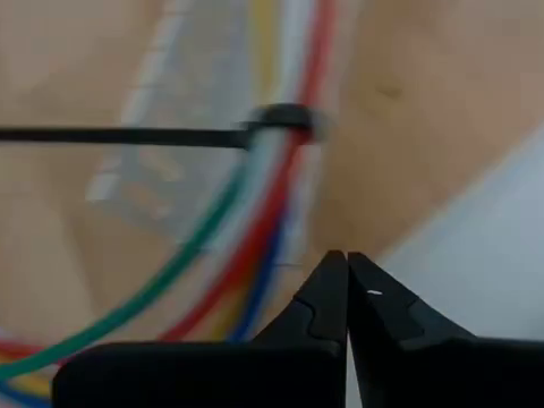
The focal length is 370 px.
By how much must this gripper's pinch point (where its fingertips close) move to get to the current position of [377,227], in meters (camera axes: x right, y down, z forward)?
(0.019, -0.011, 0.024)

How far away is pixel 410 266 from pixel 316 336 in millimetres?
77

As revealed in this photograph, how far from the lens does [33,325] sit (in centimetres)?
15.3

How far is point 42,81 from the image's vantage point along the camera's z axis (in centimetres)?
20.5

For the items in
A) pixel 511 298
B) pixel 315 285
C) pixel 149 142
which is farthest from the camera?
pixel 149 142

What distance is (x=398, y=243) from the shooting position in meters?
0.128

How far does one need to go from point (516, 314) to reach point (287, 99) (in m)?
0.119

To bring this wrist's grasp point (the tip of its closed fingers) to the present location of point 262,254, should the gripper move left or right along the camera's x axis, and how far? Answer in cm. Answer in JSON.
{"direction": "left", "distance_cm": 2.4}

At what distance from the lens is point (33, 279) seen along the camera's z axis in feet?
0.528

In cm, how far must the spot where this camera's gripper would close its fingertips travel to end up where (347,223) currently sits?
3.1

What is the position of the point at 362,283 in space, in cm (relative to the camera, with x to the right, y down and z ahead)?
(2.0, 1.7, 7.9)

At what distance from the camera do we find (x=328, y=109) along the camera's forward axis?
155 millimetres

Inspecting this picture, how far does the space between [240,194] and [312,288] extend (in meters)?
0.078

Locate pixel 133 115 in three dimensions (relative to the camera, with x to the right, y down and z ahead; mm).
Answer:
(-65, -42, 180)

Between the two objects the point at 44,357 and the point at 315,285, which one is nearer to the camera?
the point at 315,285

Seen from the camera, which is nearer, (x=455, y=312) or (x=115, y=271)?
(x=455, y=312)

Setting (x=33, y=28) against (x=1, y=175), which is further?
(x=33, y=28)

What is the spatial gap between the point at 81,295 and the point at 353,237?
110 millimetres

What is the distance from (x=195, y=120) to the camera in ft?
0.557

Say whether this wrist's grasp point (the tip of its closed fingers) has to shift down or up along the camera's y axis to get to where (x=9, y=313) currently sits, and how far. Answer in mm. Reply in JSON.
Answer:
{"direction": "down", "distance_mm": 25}

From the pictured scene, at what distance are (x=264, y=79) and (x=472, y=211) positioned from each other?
0.342 feet

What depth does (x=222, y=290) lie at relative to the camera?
13.8cm

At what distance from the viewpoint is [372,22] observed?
166 mm

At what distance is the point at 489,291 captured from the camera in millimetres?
115

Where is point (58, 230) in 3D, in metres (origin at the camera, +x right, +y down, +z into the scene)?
(-0.091, 0.012, 0.167)

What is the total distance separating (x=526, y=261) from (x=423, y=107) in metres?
0.069

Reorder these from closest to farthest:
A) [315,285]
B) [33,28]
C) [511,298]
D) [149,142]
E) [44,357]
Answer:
[315,285]
[511,298]
[44,357]
[149,142]
[33,28]
